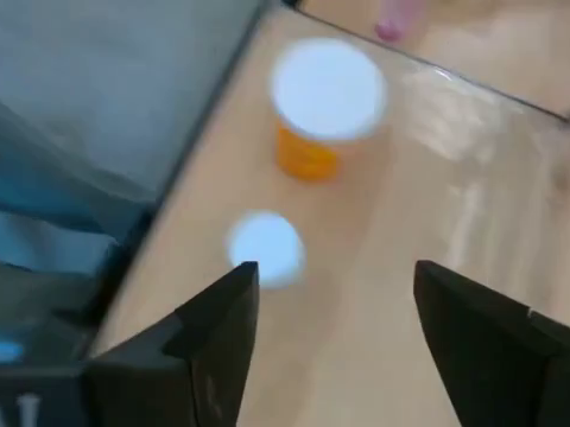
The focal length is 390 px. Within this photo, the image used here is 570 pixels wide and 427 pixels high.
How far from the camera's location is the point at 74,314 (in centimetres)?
18.8

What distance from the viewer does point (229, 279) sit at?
0.091 meters

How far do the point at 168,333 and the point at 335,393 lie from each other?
0.148 metres

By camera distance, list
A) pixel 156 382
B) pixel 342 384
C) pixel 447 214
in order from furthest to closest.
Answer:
pixel 447 214 → pixel 342 384 → pixel 156 382

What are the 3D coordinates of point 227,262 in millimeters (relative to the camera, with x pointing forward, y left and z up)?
(201, 30, -26)

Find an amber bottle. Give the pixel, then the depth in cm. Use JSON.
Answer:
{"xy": [322, 113], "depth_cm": 15.1}

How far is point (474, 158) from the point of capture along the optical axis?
8.80 inches

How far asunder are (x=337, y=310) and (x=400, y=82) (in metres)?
0.143

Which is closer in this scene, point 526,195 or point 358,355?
point 358,355

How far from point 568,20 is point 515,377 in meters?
0.367

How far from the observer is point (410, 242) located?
20.9cm

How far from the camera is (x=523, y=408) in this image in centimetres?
6.1

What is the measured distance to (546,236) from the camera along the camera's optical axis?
0.855ft

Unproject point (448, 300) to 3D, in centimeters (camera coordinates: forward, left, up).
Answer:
(8.3, -3.6, -1.9)

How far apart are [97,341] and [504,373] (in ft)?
0.595

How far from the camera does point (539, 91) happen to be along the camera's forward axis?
0.289 meters

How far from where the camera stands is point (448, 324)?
0.273 feet

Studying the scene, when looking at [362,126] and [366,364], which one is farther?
[366,364]
